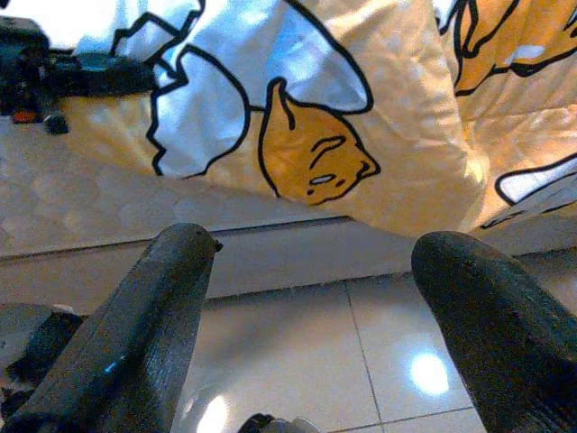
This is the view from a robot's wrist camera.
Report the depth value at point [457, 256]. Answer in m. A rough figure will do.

0.08 m, roughly.

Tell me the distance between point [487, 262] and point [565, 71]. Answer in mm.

They're about 373 mm apart.

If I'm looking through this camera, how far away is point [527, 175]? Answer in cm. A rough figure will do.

Maybe 41 cm.

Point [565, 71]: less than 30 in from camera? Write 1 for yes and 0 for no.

1

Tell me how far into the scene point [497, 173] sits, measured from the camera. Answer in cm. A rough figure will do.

41 cm.

